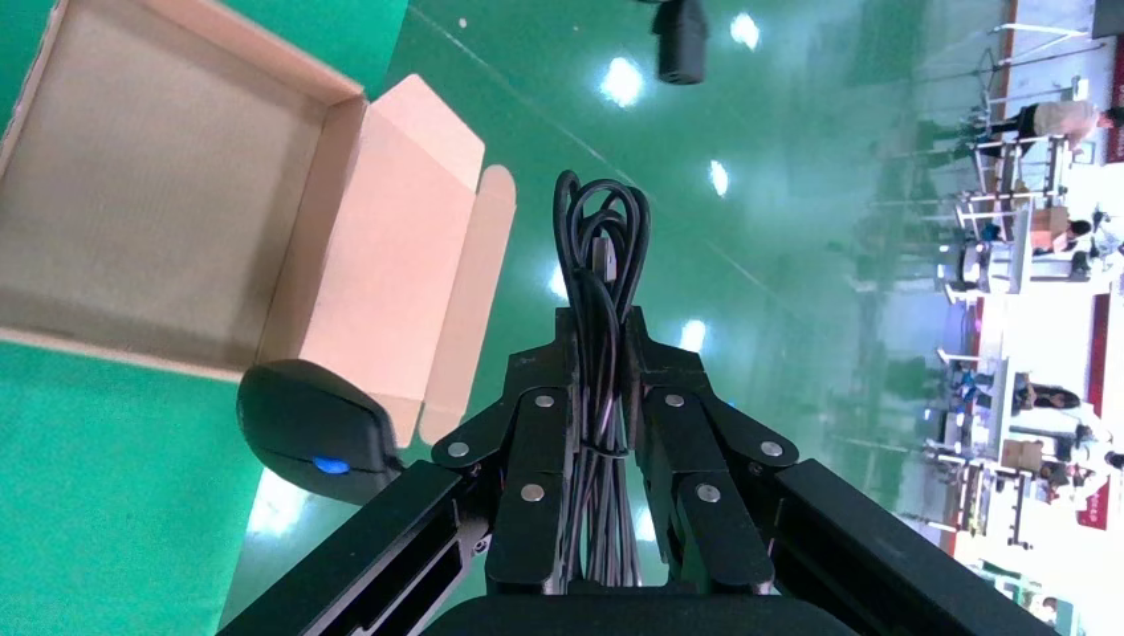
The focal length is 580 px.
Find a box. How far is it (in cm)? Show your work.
Position in the image: (244, 225)
Endpoints: (206, 376), (294, 48)
Apparent size = √((294 - 206)² + (376 - 48)²) = 340 px
Actual size ≈ 23.7 cm
Depth = focal length × actual size / apparent size = 580 × 23.7 / 340 = 40.4 cm
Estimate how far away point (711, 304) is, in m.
1.94
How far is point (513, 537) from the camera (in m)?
0.08
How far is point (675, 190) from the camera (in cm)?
177.9
